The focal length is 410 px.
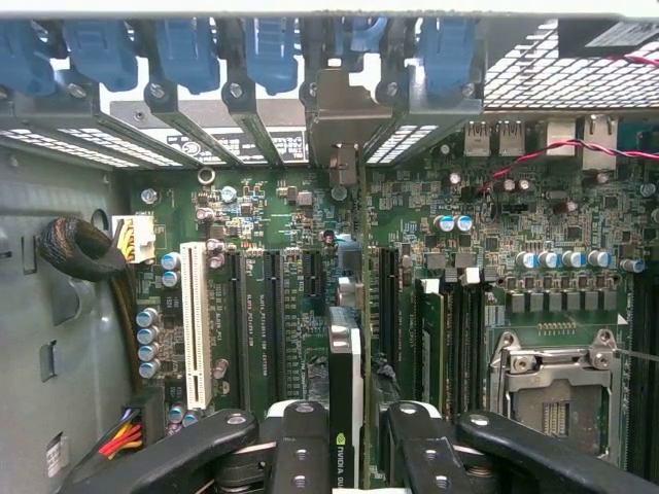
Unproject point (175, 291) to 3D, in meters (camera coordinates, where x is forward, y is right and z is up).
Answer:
(0.214, -0.081, -0.021)

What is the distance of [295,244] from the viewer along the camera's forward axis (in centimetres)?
21.7

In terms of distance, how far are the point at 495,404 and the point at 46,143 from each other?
0.24 metres

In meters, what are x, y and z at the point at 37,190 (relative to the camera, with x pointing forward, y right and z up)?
(0.153, -0.111, 0.023)

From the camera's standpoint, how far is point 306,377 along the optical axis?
21.7 centimetres

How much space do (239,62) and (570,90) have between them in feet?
0.42

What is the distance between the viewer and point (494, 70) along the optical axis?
5.24 inches

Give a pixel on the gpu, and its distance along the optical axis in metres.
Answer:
(345, 362), 0.133 metres

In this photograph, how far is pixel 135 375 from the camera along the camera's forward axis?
216mm

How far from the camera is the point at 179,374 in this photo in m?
0.22

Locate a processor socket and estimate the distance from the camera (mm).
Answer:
[556, 397], 226 mm

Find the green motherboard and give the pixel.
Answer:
(278, 309)

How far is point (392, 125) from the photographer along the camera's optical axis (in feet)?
0.40

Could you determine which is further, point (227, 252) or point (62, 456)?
point (227, 252)

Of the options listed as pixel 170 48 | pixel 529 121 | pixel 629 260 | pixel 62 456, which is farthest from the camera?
pixel 629 260

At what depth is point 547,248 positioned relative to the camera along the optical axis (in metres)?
0.22

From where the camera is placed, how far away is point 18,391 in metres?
0.14

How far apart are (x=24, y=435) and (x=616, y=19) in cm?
20.5

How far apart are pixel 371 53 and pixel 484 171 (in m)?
0.13
